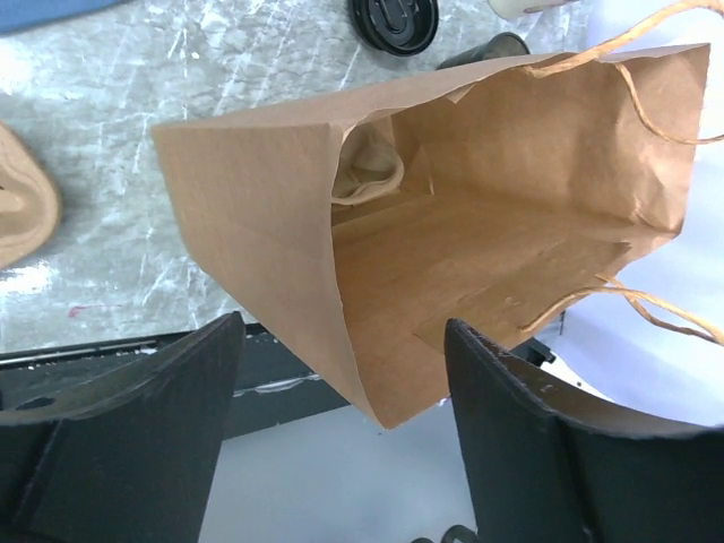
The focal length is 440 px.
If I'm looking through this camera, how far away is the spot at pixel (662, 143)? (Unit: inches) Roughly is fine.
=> 11in
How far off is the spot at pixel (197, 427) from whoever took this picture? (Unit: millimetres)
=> 110mm
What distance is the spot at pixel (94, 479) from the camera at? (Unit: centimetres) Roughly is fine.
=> 7cm
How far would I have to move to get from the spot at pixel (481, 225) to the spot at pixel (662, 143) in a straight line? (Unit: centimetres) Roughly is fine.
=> 13cm
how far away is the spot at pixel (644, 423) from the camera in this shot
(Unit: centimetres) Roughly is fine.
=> 6cm
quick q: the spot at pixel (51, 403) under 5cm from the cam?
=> no
